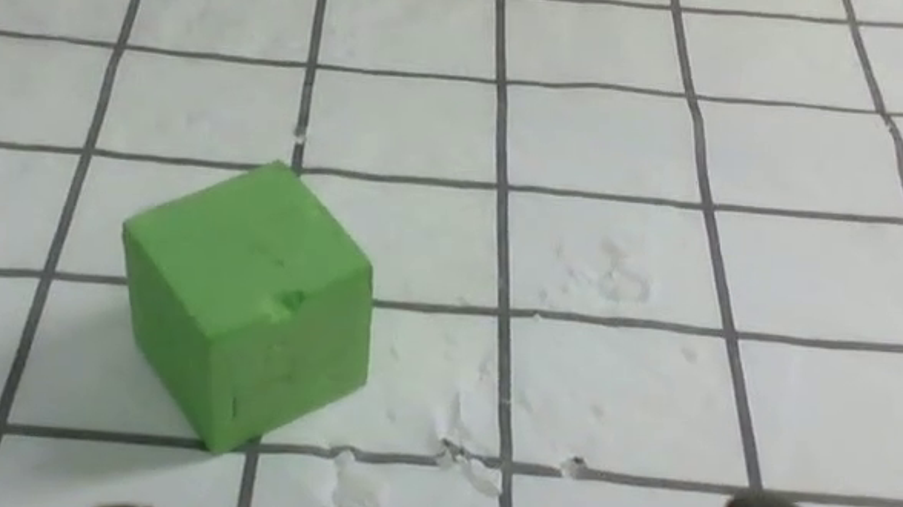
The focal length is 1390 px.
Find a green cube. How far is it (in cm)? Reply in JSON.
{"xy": [248, 266], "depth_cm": 24.6}
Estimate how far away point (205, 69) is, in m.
0.343
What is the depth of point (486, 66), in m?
0.352
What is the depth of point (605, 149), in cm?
33.1
